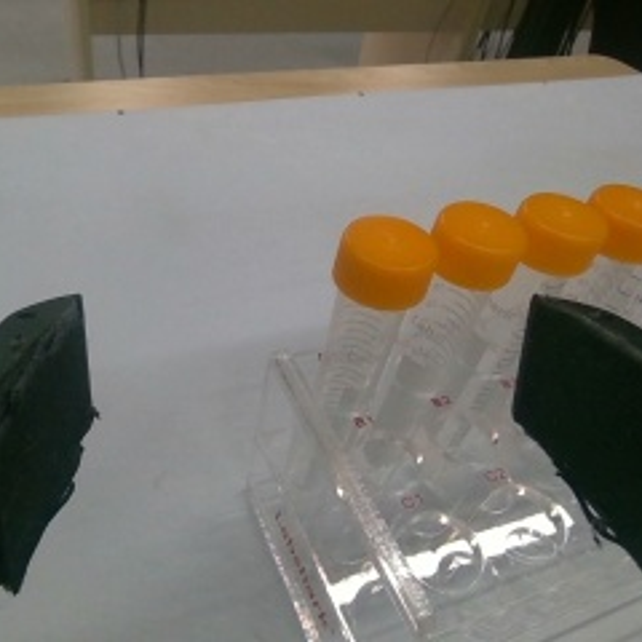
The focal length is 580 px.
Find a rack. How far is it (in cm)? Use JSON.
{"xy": [373, 533], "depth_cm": 12.7}
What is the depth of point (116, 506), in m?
0.204
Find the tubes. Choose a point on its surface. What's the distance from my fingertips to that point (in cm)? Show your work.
Where the fingertips would meet: pixel (295, 331), depth ≈ 11.2 cm
Tubes: pixel (480, 247), depth ≈ 12.7 cm
Ahead = object depth - fingertip depth = 12.7 - 11.2 = 1.5 cm
Right of the fingertips ≈ 4.2 cm
Down from the fingertips ≈ -1.8 cm
Distance = sqrt(ahead^2 + right^2 + down^2) = sqrt(1.5^2 + 4.2^2 + (-1.8)^2) = 4.8 cm
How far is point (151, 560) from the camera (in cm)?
19.2
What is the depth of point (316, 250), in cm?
32.2
